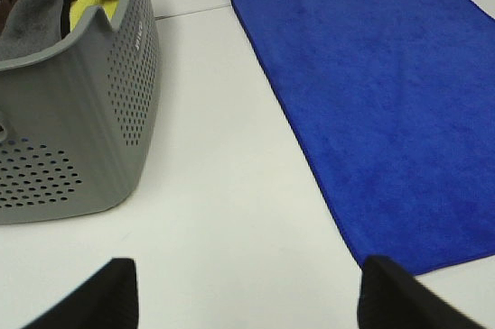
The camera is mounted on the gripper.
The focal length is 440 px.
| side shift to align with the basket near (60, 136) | 0.148 m to the left. |
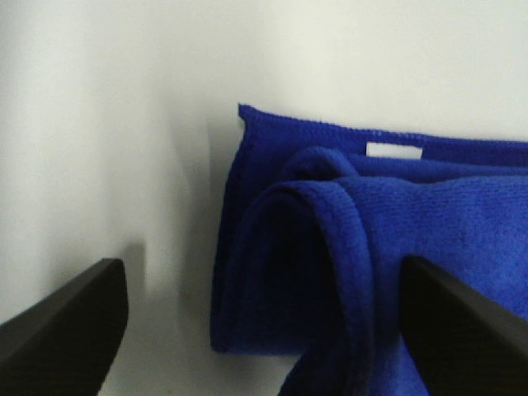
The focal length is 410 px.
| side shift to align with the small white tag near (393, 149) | 0.058 m to the right. |
